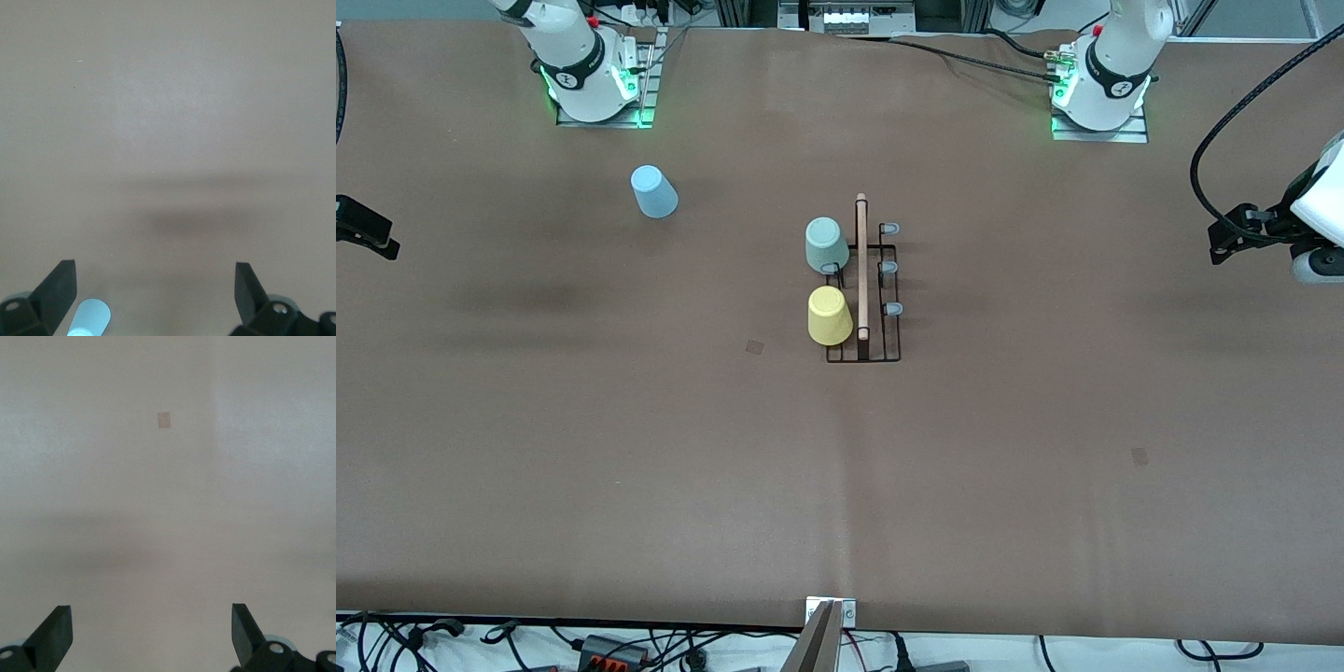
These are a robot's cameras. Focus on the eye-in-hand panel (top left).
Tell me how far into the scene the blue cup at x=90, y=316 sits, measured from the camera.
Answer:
21.8 inches
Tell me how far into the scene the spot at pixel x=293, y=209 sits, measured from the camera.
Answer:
21.8 inches
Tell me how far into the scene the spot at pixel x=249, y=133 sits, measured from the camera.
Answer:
21.1 inches
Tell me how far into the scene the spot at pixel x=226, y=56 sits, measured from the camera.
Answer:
20.4 inches
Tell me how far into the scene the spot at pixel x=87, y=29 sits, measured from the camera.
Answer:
20.7 inches
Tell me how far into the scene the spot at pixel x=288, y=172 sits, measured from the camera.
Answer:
21.4 inches
